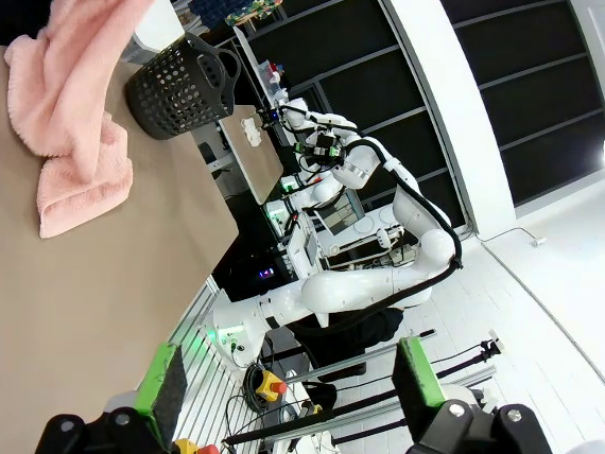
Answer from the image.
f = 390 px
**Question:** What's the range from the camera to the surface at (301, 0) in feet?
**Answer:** 13.5

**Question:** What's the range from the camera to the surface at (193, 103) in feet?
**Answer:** 2.7

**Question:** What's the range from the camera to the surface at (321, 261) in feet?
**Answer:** 9.6

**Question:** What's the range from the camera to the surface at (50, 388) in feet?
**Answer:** 1.2

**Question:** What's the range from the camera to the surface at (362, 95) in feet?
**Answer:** 14.7

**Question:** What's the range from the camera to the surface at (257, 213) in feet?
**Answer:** 7.0

